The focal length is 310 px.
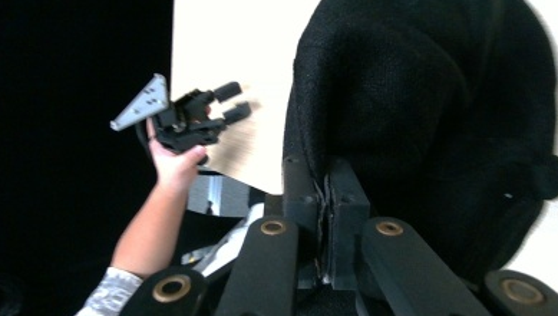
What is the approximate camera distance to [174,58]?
0.660 meters

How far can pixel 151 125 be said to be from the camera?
429 millimetres

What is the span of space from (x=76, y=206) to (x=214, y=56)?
0.989 meters

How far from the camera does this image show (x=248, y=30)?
0.492 metres

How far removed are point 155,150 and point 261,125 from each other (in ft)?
0.529

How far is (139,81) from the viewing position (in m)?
1.225

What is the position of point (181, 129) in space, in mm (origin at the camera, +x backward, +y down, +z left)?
(-437, -39, 135)

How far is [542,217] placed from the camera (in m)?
0.259

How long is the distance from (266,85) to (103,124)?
956 millimetres

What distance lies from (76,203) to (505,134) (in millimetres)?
1375

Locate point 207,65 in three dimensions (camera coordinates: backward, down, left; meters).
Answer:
(-0.580, -0.171, 0.132)

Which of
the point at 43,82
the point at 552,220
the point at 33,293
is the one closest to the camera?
the point at 552,220

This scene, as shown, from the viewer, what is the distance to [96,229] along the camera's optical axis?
1.279m

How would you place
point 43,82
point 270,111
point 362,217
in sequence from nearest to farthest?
point 362,217 → point 270,111 → point 43,82

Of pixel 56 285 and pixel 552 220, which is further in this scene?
pixel 56 285

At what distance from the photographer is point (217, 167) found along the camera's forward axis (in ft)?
1.937

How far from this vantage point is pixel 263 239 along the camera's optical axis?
7.0cm

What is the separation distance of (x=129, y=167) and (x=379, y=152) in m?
1.342

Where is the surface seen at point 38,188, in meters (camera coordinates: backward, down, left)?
(-1.104, 0.108, 0.843)

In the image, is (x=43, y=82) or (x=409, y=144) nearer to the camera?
(x=409, y=144)

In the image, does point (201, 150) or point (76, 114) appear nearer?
point (201, 150)

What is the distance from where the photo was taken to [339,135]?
13.0cm

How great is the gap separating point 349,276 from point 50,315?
1604 millimetres
